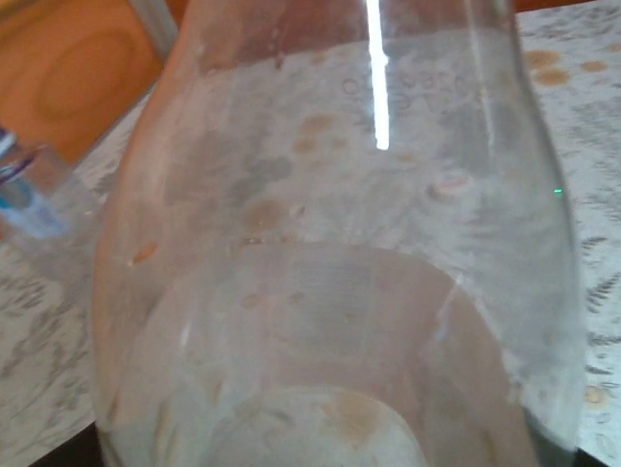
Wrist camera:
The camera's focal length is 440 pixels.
Point <592, 419> lies at roughly 0.22m from the camera.
Of point <146, 42> and point <98, 145>, the more distant from the viewpoint is point <146, 42>.
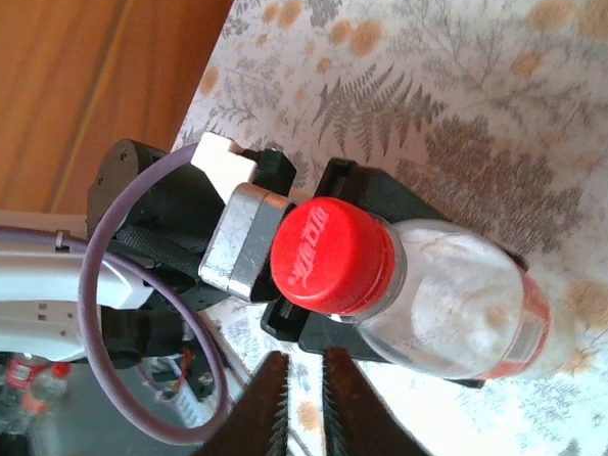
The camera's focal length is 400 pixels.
Point <490, 36> lies at roughly 0.34m from the camera.
Of point <349, 168> and point <17, 61>, the more distant from the viewpoint is point <17, 61>.
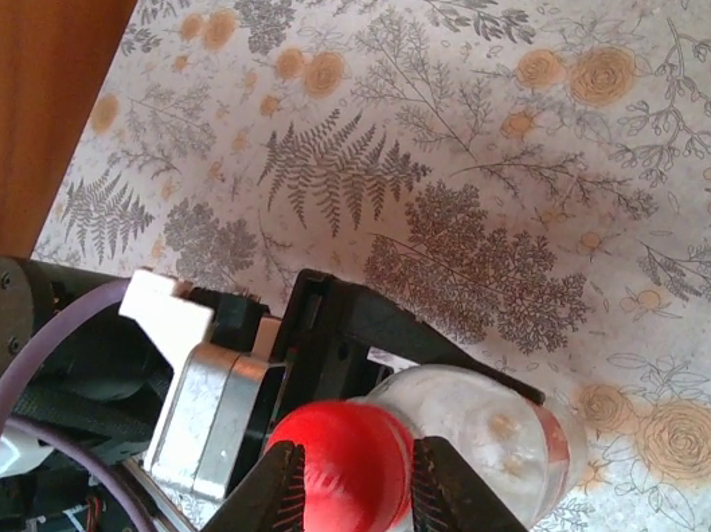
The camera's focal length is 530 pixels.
Point <436, 273> lies at roughly 0.36m from the camera.
Of point <565, 359> and point <204, 466>, the more distant from the viewpoint is point <565, 359>.
